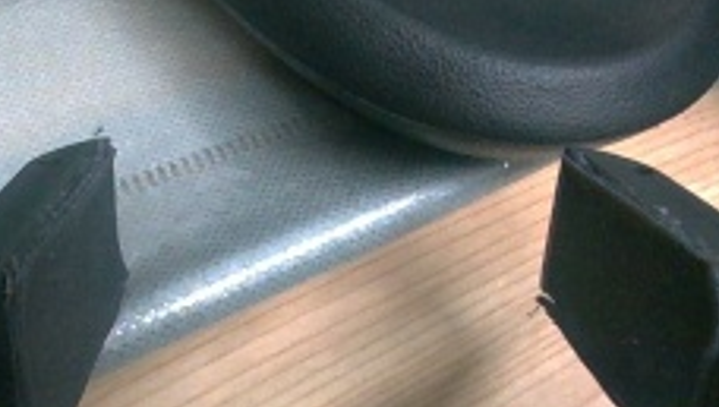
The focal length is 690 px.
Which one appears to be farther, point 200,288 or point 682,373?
point 200,288

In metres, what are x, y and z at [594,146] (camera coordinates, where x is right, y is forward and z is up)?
(0.036, 0.110, 0.009)

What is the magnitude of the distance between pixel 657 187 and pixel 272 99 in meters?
0.068

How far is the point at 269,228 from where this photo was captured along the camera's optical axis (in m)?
0.113

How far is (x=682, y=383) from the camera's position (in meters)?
0.079

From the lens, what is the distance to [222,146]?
4.76 inches

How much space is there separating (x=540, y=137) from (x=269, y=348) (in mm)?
53

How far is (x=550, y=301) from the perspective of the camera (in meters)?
0.105

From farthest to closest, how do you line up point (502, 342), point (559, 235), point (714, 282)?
point (502, 342), point (559, 235), point (714, 282)

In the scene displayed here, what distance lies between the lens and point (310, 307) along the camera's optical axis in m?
0.114

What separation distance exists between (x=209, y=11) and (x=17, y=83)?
4.1 centimetres

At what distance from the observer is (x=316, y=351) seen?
11.0 centimetres

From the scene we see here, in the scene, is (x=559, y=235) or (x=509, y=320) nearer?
(x=559, y=235)

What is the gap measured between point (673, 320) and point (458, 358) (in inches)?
1.68

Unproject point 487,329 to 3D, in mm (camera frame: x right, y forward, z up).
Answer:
(21, 119, -21)

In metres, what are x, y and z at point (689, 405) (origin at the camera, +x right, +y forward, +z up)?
(0.034, 0.078, -0.021)

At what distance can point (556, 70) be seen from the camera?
0.345ft

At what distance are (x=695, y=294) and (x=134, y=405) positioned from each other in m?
0.075

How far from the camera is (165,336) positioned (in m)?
0.101

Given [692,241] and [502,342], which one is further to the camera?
[502,342]

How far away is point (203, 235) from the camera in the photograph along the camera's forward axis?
11.0 cm

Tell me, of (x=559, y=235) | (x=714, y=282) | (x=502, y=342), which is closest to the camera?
(x=714, y=282)

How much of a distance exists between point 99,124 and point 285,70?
0.037 m
